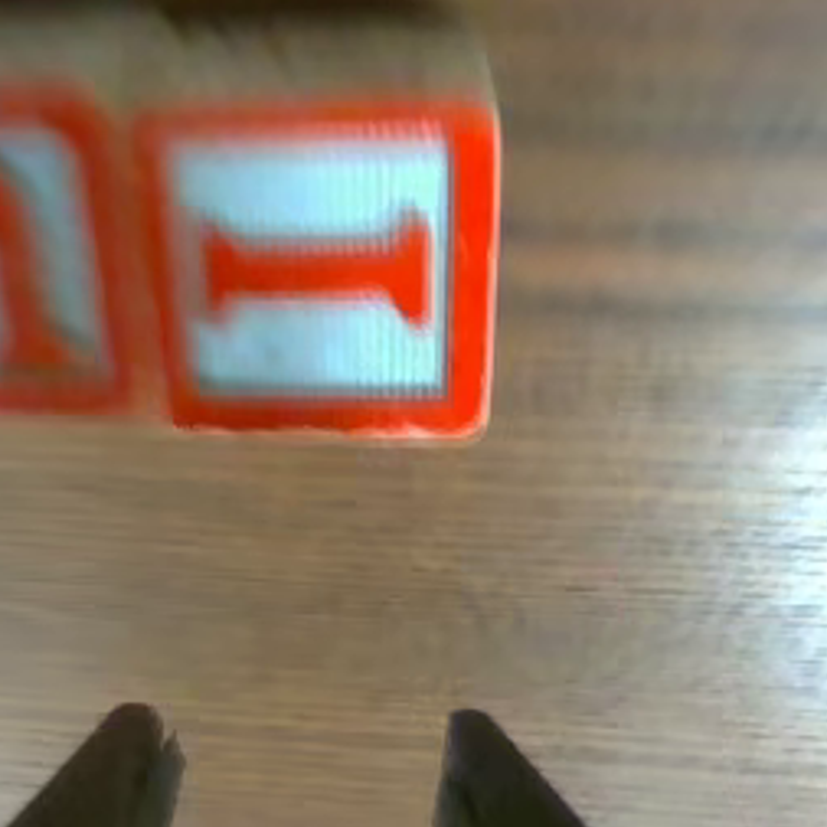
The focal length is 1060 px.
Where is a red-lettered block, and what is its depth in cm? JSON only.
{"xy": [321, 201], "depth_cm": 8.6}
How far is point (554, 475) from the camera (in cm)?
13.2
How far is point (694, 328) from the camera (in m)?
0.121
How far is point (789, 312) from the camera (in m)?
0.119
